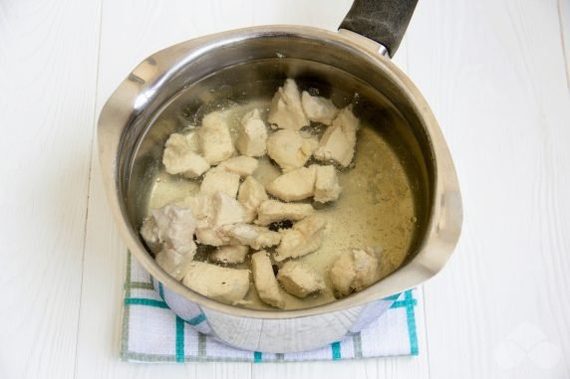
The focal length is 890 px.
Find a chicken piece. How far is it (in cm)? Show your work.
Position in the image: (217, 282)
Opposite edges: (185, 275), (248, 288)
Apparent size = sqrt((248 - 185)^2 + (288 - 275)^2) = 64 px
True size: about 3.2 cm
Distance = focal length * true size / apparent size = 890 * 3.2 / 64 = 44.5 cm
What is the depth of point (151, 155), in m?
0.481
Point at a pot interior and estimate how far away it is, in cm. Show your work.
Position in the image: (248, 87)
Opposite edges: (152, 98), (430, 185)
Apparent size = sqrt((430 - 152)^2 + (185 - 98)^2) = 291 px
True size: about 15.7 cm
Distance = focal length * true size / apparent size = 890 * 15.7 / 291 = 48.0 cm
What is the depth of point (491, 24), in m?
0.561
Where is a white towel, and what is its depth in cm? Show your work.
Position in the image: (196, 346)
Opposite edges: (123, 326), (416, 340)
Apparent size = sqrt((416 - 123)^2 + (340 - 326)^2) = 293 px
True size: about 15.2 cm
Distance = focal length * true size / apparent size = 890 * 15.2 / 293 = 46.2 cm
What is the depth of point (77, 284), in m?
0.480
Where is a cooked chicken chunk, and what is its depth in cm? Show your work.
Position in the image: (307, 184)
Opposite edges: (267, 187), (338, 182)
Apparent size = sqrt((338 - 267)^2 + (187 - 182)^2) = 71 px
True size: about 3.8 cm
Distance = focal length * true size / apparent size = 890 * 3.8 / 71 = 47.6 cm
